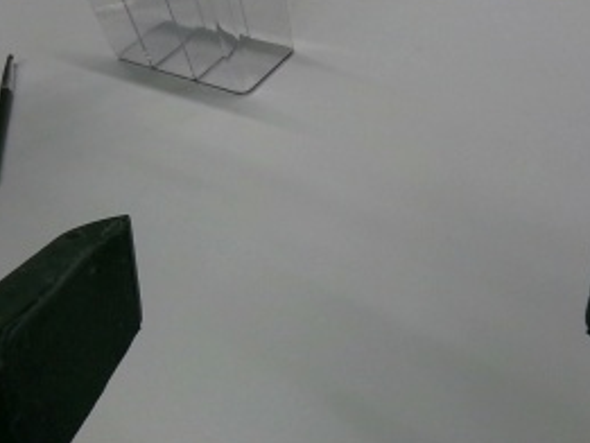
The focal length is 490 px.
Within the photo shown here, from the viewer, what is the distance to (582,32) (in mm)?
298

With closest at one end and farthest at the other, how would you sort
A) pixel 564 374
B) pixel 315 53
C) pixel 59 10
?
pixel 564 374
pixel 315 53
pixel 59 10

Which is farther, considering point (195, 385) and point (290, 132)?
point (290, 132)

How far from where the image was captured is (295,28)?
353mm

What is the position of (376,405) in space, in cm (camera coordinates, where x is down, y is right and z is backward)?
(6.5, 2.9, -17.6)

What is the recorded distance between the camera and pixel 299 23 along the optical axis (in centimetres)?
35.7

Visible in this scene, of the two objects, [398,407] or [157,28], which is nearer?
[398,407]

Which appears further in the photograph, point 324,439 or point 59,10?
point 59,10

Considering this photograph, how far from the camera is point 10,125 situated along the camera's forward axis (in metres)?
0.33

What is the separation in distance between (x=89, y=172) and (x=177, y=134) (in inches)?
2.12

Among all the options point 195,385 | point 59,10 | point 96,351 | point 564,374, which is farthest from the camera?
point 59,10

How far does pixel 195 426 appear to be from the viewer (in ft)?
0.60

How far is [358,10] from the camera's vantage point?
1.171 ft

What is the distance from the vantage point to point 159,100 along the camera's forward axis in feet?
1.05

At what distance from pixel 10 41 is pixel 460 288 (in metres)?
0.41

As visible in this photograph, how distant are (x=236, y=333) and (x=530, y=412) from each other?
112 mm

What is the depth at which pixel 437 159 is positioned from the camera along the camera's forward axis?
0.25 m

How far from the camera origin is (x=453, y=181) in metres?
0.24

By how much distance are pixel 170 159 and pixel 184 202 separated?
0.122ft

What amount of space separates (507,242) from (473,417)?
0.08 m

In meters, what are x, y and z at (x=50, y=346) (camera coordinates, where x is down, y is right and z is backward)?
(0.016, -0.032, -0.066)

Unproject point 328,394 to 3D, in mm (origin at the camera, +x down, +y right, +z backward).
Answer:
(63, 13, -181)

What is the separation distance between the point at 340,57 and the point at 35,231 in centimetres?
20.9
